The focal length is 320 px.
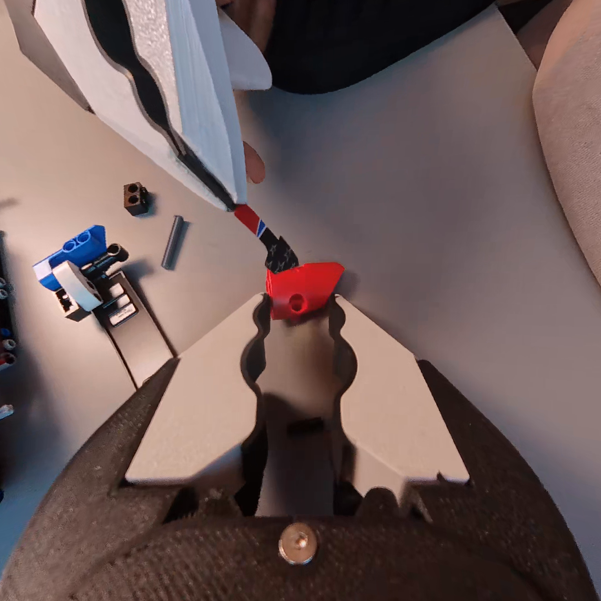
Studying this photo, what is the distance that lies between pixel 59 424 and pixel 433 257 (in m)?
0.20

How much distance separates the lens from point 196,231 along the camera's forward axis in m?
0.18

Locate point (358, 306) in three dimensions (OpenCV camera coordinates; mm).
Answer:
(30, 4, 159)

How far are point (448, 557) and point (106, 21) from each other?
174 millimetres

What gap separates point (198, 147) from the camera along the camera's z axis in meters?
0.10

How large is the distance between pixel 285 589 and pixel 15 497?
0.556ft

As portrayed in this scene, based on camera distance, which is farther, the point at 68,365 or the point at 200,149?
the point at 68,365

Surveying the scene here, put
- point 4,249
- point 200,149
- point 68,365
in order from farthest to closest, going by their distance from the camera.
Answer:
point 4,249 → point 68,365 → point 200,149

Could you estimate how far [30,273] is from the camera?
0.19 meters

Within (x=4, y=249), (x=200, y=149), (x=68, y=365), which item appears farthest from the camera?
(x=4, y=249)

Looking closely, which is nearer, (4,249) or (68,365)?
(68,365)

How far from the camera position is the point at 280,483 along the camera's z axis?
0.13 m

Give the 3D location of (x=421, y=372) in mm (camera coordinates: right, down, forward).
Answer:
(35, 21, 89)

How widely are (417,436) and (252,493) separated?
93 mm

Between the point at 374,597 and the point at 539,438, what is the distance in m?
0.13

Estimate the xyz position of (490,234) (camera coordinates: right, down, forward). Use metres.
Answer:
(0.098, -0.033, 0.166)

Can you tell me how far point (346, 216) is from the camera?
0.589ft

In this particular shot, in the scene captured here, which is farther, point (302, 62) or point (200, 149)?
point (302, 62)

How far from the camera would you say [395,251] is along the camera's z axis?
16.8 centimetres

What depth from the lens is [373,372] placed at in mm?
89

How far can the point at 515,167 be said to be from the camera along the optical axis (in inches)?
7.07

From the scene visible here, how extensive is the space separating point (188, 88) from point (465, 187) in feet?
0.48

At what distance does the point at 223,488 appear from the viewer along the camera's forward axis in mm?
65
